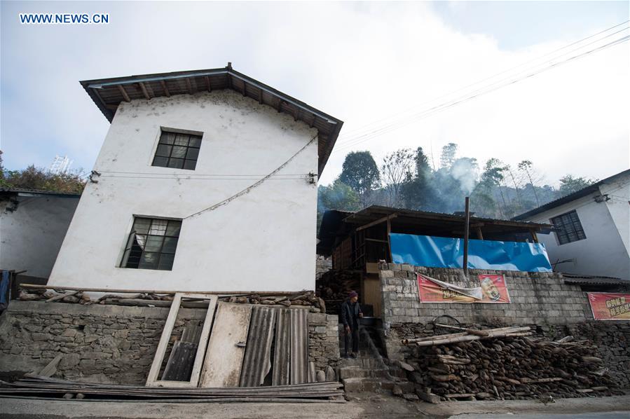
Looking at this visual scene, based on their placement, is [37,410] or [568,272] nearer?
[37,410]

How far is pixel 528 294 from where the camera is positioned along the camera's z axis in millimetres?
8820

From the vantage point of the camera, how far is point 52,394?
4.99 m

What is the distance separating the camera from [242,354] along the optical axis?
6.01 meters

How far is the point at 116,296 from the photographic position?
21.9ft

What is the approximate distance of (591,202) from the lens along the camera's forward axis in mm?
13344

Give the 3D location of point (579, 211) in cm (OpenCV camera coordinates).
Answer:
(1417, 13, 1388)

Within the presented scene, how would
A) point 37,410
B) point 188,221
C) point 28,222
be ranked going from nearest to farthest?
point 37,410 → point 188,221 → point 28,222

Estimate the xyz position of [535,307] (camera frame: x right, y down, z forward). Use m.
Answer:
(7.40, 3.31, 8.72)

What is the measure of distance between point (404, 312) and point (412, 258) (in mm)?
1762

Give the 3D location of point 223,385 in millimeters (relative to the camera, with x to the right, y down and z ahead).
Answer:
(-1975, 3791, 5578)

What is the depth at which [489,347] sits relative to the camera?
22.1ft

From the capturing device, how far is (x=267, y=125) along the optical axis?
31.8 ft

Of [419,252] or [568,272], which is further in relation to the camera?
[568,272]

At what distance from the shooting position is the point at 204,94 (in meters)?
9.91

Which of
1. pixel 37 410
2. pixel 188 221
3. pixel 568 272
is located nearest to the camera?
pixel 37 410

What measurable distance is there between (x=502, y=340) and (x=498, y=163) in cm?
3751

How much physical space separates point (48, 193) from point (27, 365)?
6.08 m

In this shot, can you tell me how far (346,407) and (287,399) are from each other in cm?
117

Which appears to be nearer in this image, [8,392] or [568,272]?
[8,392]

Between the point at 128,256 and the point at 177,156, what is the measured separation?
141 inches

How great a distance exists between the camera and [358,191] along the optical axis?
39.7m

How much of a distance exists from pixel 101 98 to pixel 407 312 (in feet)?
40.7
